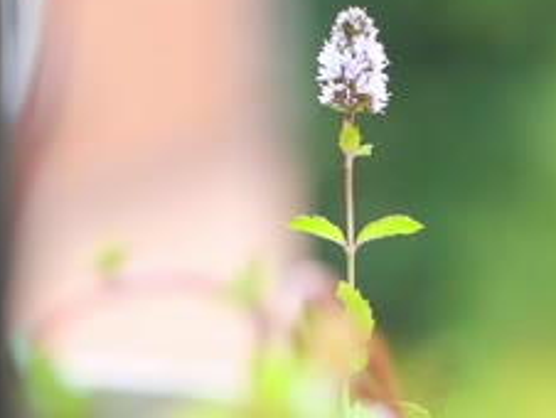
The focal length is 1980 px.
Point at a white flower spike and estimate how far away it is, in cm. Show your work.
Location: (353, 65)
Endpoints: (350, 8), (355, 111)
Size in the image = √((355 - 350)² + (111 - 8)²) = 103 px
True size ≈ 3.3 cm
Distance from the camera = focal length · true size / size in the image = 1980 · 3.3 / 103 = 63.4 cm
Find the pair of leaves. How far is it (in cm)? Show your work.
Location: (365, 234)
Endpoints: (291, 229), (421, 227)
Size in the image = √((421 - 291)² + (229 - 227)²) = 130 px
True size ≈ 4.2 cm
Distance from the camera = focal length · true size / size in the image = 1980 · 4.2 / 130 = 64.0 cm
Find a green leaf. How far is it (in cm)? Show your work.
Location: (389, 227)
Endpoints: (360, 234), (419, 222)
Size in the image = √((419 - 360)² + (234 - 222)²) = 60 px
True size ≈ 1.9 cm
Distance from the camera = focal length · true size / size in the image = 1980 · 1.9 / 60 = 62.7 cm
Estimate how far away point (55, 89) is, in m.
0.73
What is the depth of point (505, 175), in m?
0.88
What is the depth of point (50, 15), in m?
0.72
